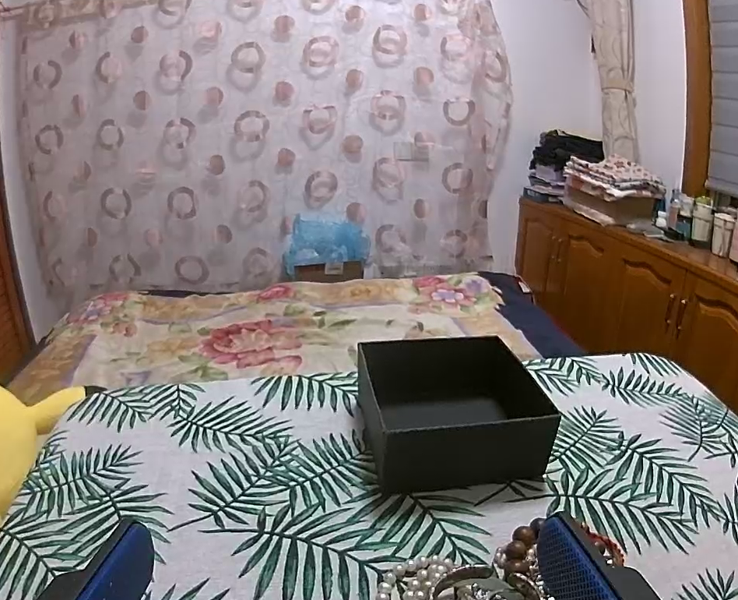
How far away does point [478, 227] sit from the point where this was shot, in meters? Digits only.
2.32
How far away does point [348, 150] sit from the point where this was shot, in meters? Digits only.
2.15
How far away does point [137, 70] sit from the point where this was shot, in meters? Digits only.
1.79
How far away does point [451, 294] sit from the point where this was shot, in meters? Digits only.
1.55
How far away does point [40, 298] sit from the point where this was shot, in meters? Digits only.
2.00
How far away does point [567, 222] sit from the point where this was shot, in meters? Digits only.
1.97
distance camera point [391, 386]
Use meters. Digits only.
0.42
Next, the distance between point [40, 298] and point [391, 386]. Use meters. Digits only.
2.29
